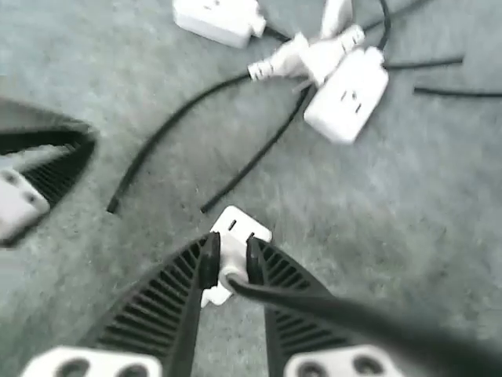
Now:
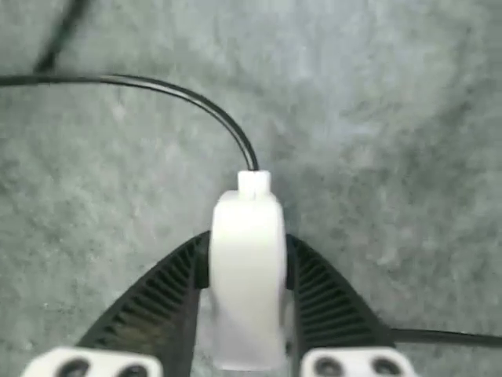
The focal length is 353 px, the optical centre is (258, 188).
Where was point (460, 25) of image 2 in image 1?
[454, 225]
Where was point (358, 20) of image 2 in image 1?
[394, 212]
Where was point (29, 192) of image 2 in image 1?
hidden
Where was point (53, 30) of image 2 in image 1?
[218, 187]
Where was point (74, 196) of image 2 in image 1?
hidden
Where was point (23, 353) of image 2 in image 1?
out of view
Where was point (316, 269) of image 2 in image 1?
on the gripper
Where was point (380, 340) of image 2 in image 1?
on the gripper
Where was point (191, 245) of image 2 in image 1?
on the gripper
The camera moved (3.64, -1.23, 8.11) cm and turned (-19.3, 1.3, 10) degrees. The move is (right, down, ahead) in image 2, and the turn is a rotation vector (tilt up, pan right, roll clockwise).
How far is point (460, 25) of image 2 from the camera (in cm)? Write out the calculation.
Same point in image 1: (454, 225)
Lens distortion: small
With the camera's turn undone = (454, 225) rotated by (19.3, -1.3, -10) degrees = (444, 70)
Parallax in y = 70 - 25 = 45 px
Pixels from centre = 70 - 188 = -118 px
Depth = (focal length * move down - pixels from centre * move ahead) / parallax = (353 * (-1.23) - (-118) * 8.11) / 45 = (-434.19 - (-956.98)) / 45 = 522.79 / 45 = 11.6 cm
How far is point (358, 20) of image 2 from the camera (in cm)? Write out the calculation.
Same point in image 1: (394, 212)
Lens distortion: small
With the camera's turn undone = (394, 212) rotated by (19.3, -1.3, -10) degrees = (382, 67)
Parallax in y = 67 - 20 = 47 px
Pixels from centre = 67 - 188 = -121 px
Depth = (focal length * move down - pixels from centre * move ahead) / parallax = (353 * (-1.23) - (-121) * 8.11) / 47 = (-434.19 - (-981.31)) / 47 = 547.12 / 47 = 11.6 cm
